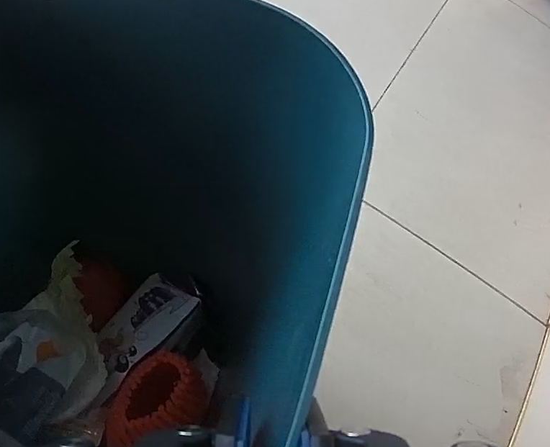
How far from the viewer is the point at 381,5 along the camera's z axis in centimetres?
65.1

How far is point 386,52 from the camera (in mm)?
601

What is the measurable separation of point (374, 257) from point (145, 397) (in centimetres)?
24.0

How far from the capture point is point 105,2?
16.3cm

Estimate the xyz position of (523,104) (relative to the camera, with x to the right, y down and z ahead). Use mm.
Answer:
(320, -162, 622)

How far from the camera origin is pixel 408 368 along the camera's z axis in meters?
0.405

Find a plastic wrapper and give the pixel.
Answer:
(25, 367)

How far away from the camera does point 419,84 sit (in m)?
0.584

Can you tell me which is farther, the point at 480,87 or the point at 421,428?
the point at 480,87

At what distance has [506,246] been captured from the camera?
0.494 meters

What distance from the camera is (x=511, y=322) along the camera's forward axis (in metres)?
0.449

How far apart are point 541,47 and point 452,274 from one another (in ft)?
1.572

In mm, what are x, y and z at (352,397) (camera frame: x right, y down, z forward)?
(59, 132, 382)

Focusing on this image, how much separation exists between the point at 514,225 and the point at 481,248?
60mm

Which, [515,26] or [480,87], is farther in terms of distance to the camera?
[515,26]

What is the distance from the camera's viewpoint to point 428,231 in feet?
1.571

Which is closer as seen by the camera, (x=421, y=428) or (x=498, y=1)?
(x=421, y=428)

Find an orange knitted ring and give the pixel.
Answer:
(160,392)

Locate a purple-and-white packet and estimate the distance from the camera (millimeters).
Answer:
[156,310], 311 millimeters

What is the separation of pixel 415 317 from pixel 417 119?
23.1 centimetres
